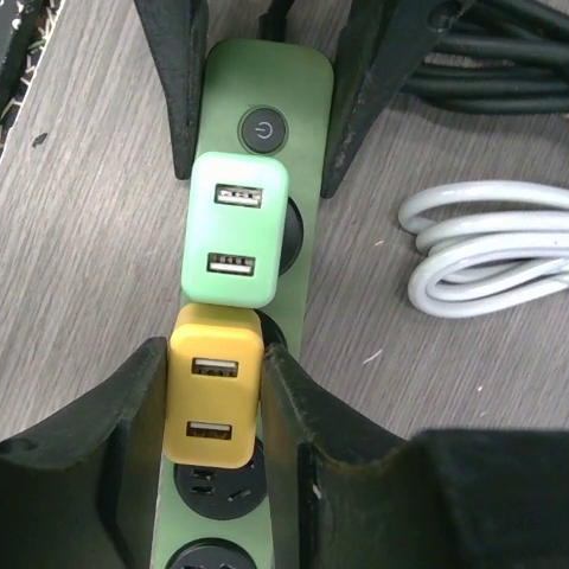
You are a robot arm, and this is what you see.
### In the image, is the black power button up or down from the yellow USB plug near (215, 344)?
Up.

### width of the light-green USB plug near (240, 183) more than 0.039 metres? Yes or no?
No.

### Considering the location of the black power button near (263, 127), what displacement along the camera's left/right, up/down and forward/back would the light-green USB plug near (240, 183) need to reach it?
0.010 metres right; 0.028 metres up; 0.044 metres forward.

